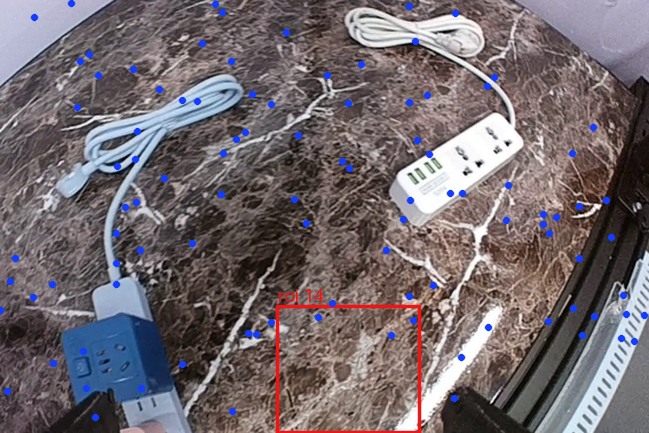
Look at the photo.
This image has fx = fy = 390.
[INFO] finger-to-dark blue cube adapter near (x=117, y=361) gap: 187 mm.
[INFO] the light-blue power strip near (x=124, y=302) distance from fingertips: 256 mm.
